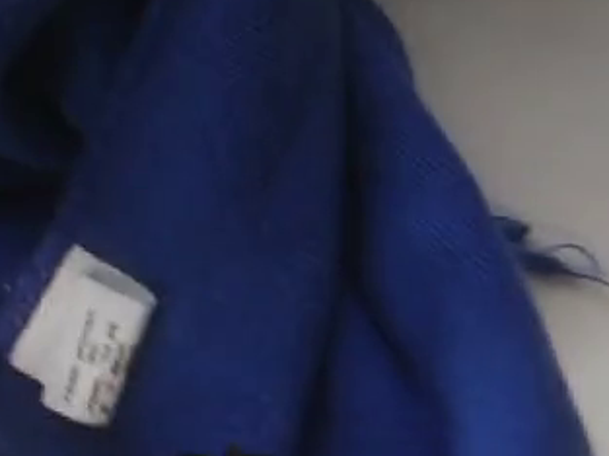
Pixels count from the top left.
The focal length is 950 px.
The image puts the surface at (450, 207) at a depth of 18.1 centimetres.
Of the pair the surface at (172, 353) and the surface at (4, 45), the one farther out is the surface at (172, 353).
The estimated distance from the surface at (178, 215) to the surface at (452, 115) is 7.3 centimetres.
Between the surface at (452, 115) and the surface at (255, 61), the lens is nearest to the surface at (255, 61).
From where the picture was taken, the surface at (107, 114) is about 16.8 centimetres away.
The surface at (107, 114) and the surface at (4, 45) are 2.5 centimetres apart.
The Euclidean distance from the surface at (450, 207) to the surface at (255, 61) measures 4.6 centimetres.
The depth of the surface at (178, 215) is 17.3 centimetres.
